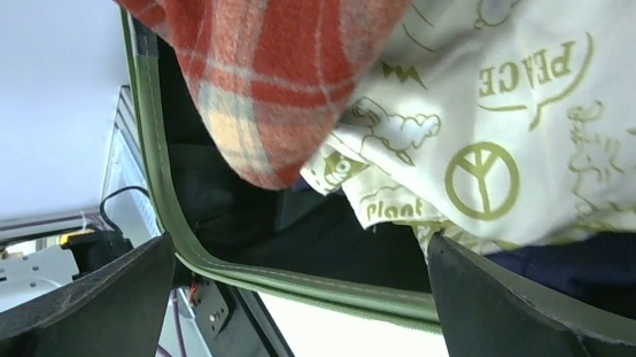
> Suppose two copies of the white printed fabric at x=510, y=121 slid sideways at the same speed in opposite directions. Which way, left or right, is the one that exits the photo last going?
Left.
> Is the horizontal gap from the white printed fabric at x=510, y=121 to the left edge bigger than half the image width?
Yes.
